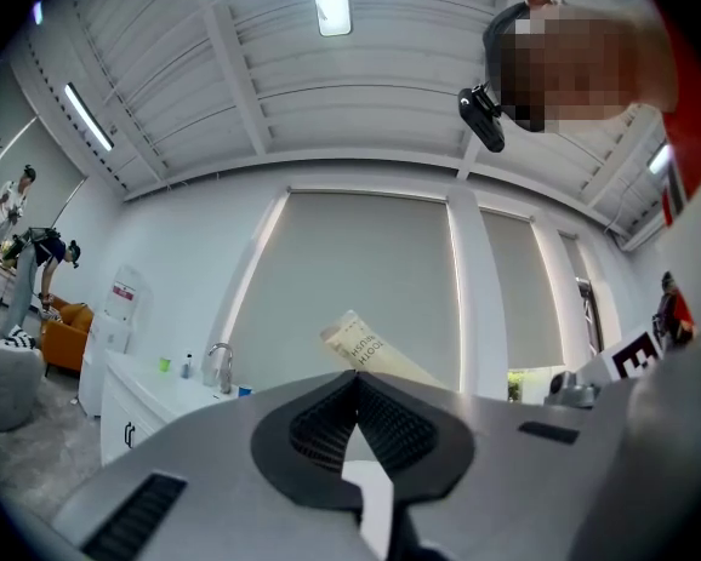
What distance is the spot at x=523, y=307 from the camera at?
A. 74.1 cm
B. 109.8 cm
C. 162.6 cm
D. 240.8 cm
B

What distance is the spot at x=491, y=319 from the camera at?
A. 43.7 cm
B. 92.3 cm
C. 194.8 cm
B

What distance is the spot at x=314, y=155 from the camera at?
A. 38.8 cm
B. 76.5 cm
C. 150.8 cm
C

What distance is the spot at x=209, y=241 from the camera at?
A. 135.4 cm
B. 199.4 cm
A

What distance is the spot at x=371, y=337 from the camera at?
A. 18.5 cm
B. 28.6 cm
A

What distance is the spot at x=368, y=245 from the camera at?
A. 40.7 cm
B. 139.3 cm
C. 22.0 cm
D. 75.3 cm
B

